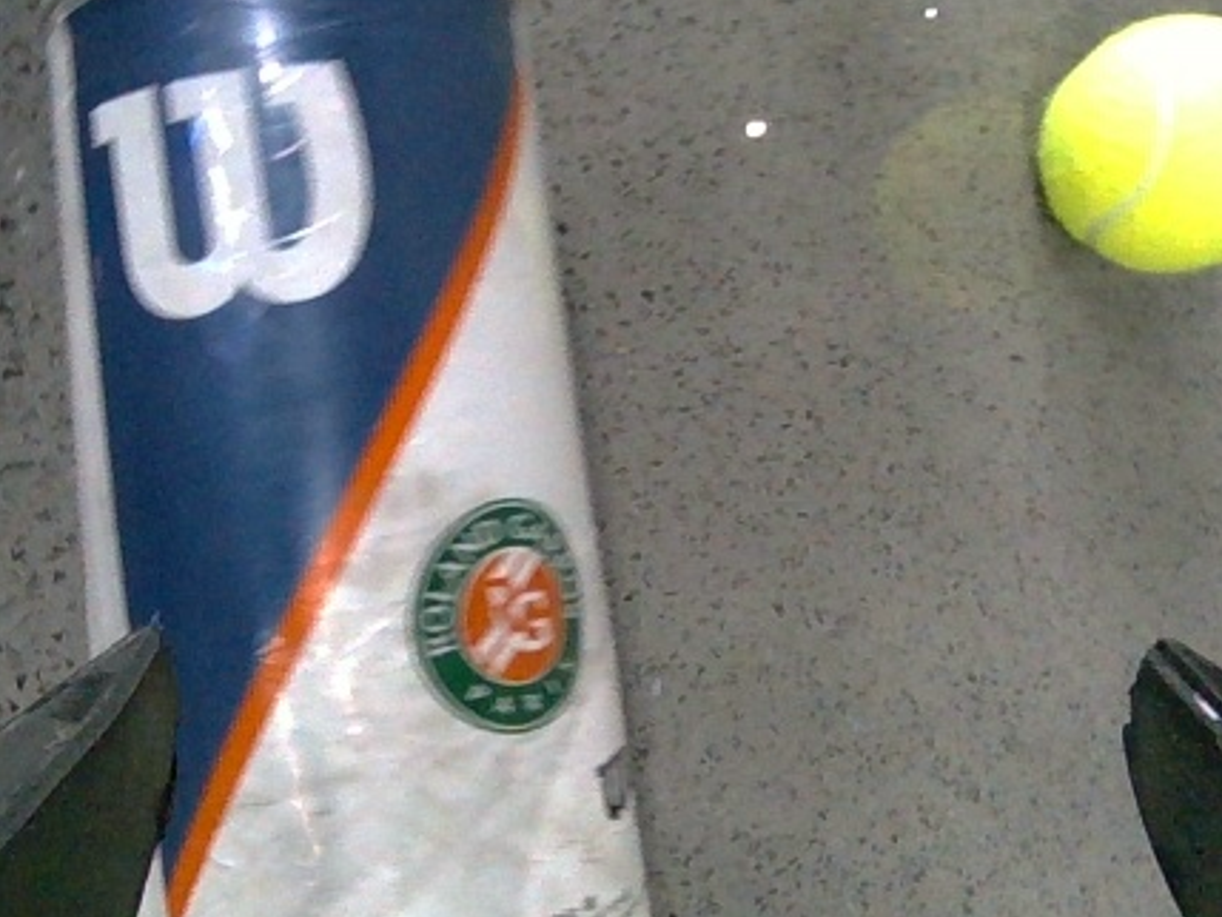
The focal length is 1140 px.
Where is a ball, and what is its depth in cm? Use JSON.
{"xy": [1183, 135], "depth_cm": 28.1}
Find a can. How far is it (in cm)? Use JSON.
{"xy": [329, 425], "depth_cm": 13.7}
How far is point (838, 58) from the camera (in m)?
0.30
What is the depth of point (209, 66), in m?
0.14
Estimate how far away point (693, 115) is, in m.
0.27
